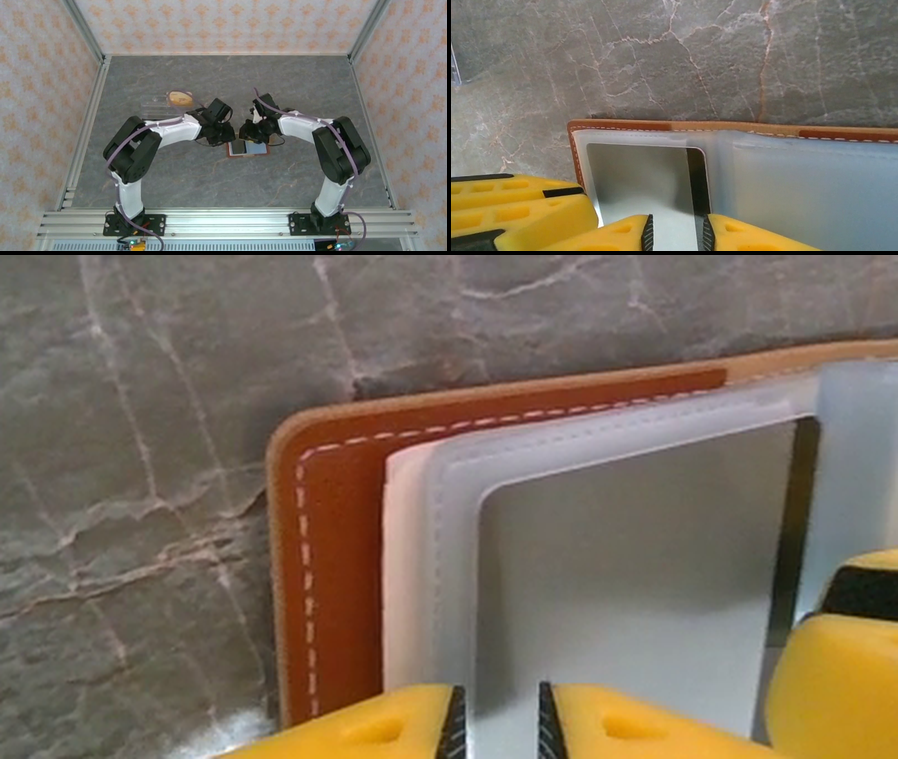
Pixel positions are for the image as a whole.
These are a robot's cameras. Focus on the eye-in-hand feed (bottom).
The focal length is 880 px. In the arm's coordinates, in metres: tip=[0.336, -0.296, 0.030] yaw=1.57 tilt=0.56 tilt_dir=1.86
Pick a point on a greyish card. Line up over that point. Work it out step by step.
Greyish card: pixel (647, 565)
Where the gripper would land: (474, 695)
Offset right in the picture ≈ 0.025 m
Offset up in the picture ≈ 0.009 m
Picture right, in the arm's axes = (cos(yaw), sin(yaw)) = (cos(1.57), sin(1.57)) = (0.001, 1.000)
Picture up, in the arm's axes = (-sin(yaw), cos(yaw)) = (-1.000, 0.001)
Move = offset right * picture right + offset up * picture up = 0.025 * (0.001, 1.000) + 0.009 * (-1.000, 0.001) = (-0.009, 0.025) m
Target = tip + move = (0.336, -0.296) + (-0.009, 0.025) = (0.327, -0.271) m
Length of the move = sqrt((-0.009)^2 + 0.025^2) = 0.027 m
Lined up to begin with (within 0.02 m)? 0.027 >= 0.02, so no
